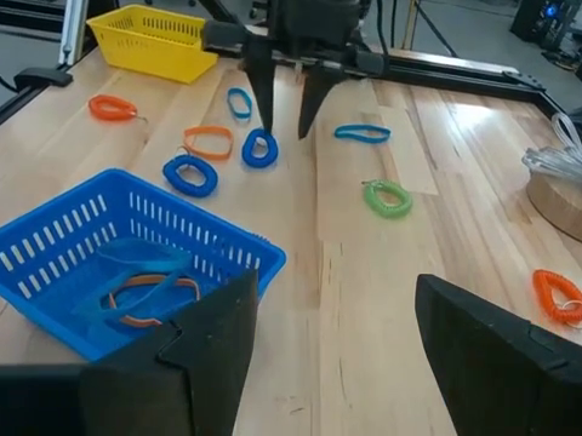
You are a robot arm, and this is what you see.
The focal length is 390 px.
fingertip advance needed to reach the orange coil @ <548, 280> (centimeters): 20.9
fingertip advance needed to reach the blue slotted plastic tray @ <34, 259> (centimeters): 13.1
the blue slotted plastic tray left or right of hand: left
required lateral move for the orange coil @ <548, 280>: right
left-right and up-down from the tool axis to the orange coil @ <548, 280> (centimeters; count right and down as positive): 20.3, 11.6
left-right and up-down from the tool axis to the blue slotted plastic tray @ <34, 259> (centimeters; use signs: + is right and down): -18.8, 5.8
